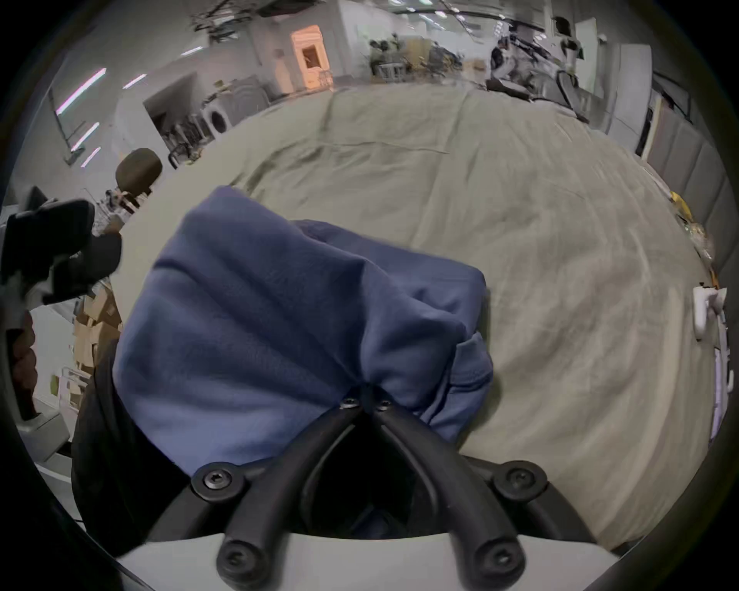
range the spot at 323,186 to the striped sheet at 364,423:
no striped sheet in view
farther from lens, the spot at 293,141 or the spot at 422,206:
the spot at 293,141
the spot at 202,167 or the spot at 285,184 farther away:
the spot at 202,167
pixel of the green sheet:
480,179
